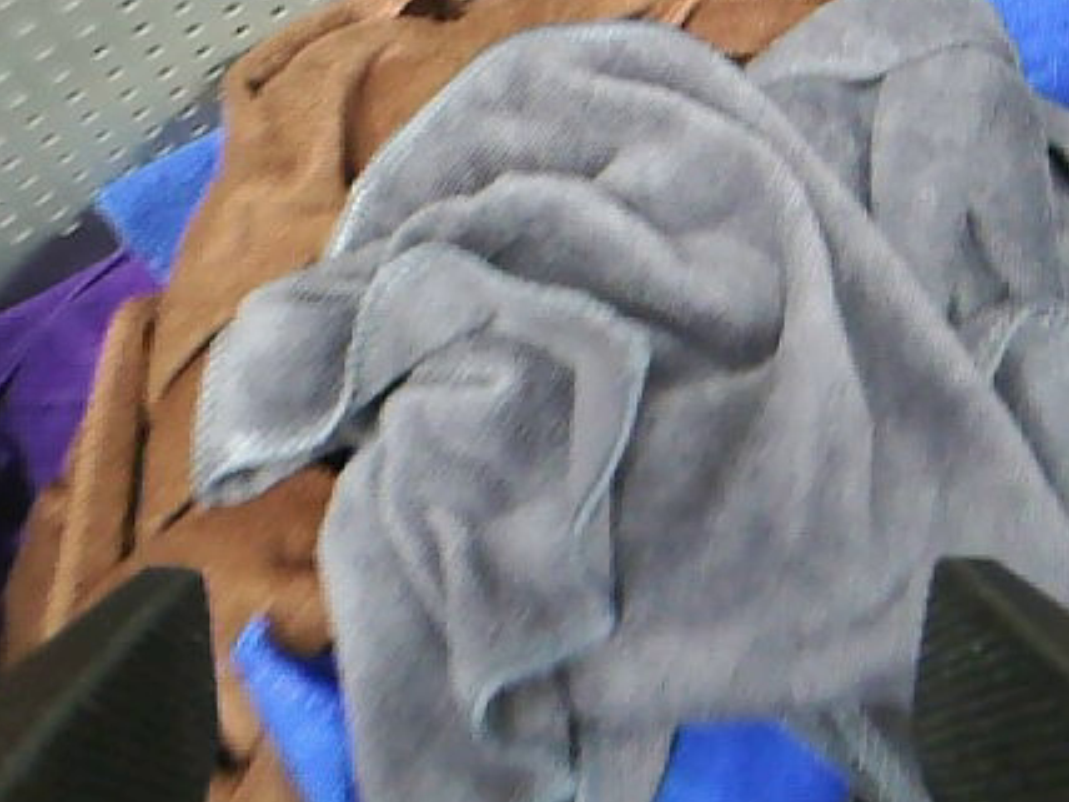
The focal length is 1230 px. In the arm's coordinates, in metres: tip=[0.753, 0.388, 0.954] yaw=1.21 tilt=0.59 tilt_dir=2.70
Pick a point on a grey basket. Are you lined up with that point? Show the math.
Grey basket: pixel (11, 18)
Spot straight below the gripper: (514, 627)
Offset right in the picture ≈ -0.105 m
Offset up in the picture ≈ 0.119 m
Picture right, in the arm's axes = (cos(yaw), sin(yaw)) = (cos(1.21), sin(1.21)) = (0.353, 0.936)
Picture up, in the arm's axes = (-sin(yaw), cos(yaw)) = (-0.936, 0.353)
Move = offset right * picture right + offset up * picture up = -0.105 * (0.353, 0.936) + 0.119 * (-0.936, 0.353) = (-0.148, -0.056) m
Target = tip + move = (0.753, 0.388) + (-0.148, -0.056) = (0.605, 0.332) m
Distance to move = sqrt((-0.148)^2 + (-0.056)^2) = 0.158 m
Lined up (within 0.02 m)? 0.158 >= 0.02, so no
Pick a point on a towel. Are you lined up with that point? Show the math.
Towel: pixel (683, 346)
Spot straight below the gripper: (514, 627)
Offset right in the picture ≈ 0.038 m
Offset up in the picture ≈ 0.064 m
Picture right, in the arm's axes = (cos(yaw), sin(yaw)) = (cos(1.21), sin(1.21)) = (0.353, 0.936)
Picture up, in the arm's axes = (-sin(yaw), cos(yaw)) = (-0.936, 0.353)
Move = offset right * picture right + offset up * picture up = 0.038 * (0.353, 0.936) + 0.064 * (-0.936, 0.353) = (-0.046, 0.058) m
Target = tip + move = (0.753, 0.388) + (-0.046, 0.058) = (0.707, 0.446) m
Distance to move = sqrt((-0.046)^2 + 0.058^2) = 0.074 m
Lined up (within 0.02 m)? 0.074 >= 0.02, so no
